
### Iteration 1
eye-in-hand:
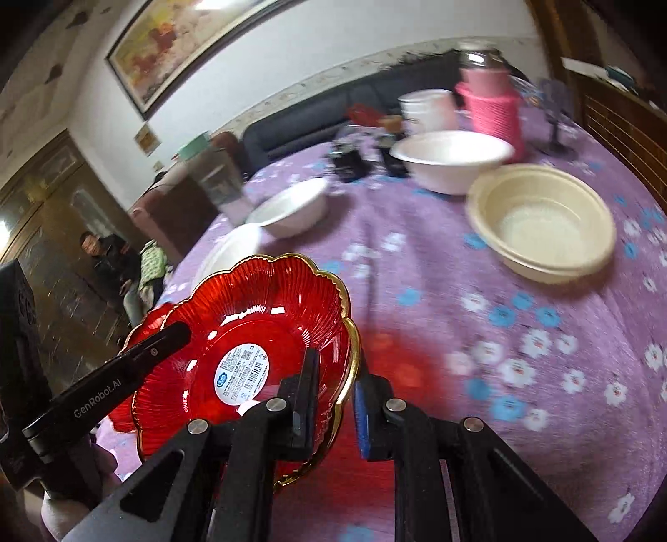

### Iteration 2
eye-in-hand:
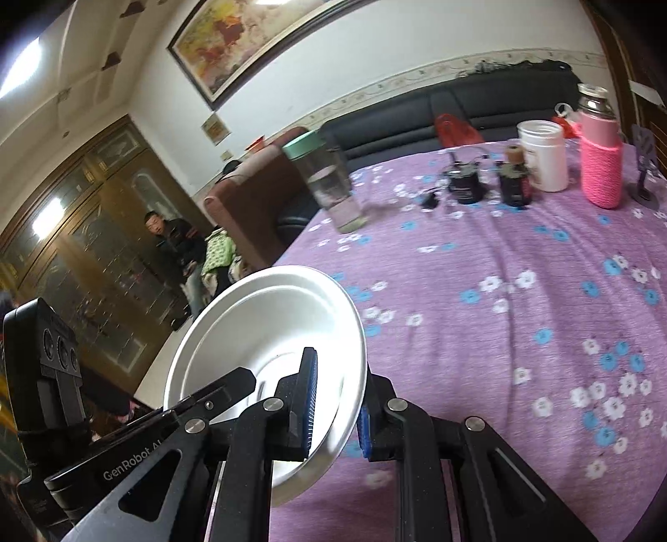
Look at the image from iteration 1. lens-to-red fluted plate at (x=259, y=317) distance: 189 mm
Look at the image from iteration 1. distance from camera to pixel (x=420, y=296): 217 mm
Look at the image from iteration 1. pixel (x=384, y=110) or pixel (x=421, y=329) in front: pixel (x=421, y=329)
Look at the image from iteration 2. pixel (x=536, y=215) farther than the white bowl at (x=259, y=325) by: 108 mm
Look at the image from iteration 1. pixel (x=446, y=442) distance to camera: 62 mm
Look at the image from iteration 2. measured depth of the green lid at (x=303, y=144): 390 mm
